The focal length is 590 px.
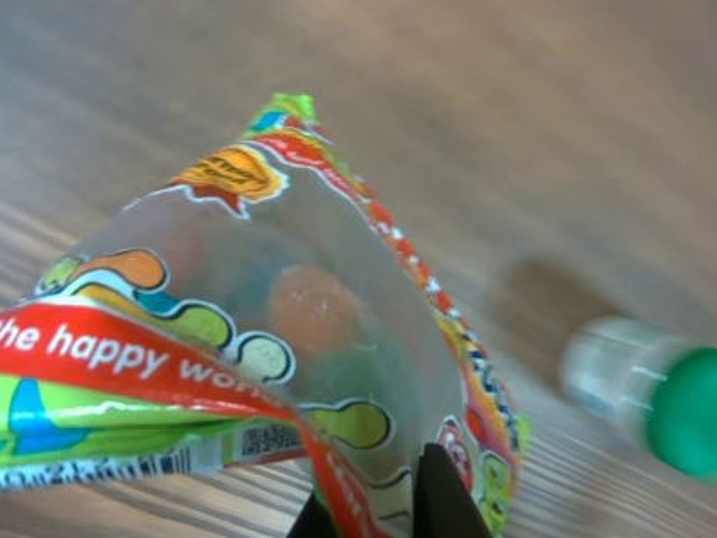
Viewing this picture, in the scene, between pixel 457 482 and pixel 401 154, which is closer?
pixel 457 482

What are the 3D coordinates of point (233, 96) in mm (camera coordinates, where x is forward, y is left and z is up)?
(272, 56, 79)

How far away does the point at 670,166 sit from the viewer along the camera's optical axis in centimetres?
35.4

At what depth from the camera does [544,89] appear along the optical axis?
0.32 metres

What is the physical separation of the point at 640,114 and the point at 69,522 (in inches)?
14.79

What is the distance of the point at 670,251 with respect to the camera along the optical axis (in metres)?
0.36

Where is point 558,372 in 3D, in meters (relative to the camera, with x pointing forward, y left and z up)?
(0.353, -0.123, -0.064)

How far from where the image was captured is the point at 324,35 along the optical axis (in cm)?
27.9

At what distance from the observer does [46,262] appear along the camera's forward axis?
0.854 feet

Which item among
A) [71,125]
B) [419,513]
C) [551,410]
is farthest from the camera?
[551,410]

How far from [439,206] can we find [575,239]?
9.2cm

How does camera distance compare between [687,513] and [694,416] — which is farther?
[687,513]

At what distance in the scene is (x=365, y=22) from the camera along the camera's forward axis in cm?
28.4

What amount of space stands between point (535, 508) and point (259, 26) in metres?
0.32

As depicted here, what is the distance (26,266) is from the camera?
259 mm

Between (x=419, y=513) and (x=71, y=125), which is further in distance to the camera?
(x=71, y=125)

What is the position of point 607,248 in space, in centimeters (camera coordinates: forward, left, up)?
(34.9, -15.3, 1.3)

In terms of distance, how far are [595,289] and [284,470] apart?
210mm

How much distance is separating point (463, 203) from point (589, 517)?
0.766 feet

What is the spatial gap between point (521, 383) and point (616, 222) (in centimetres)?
11.4

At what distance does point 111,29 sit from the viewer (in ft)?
0.83

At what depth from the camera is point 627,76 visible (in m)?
0.33

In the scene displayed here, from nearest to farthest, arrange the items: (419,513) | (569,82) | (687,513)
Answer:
1. (419,513)
2. (569,82)
3. (687,513)
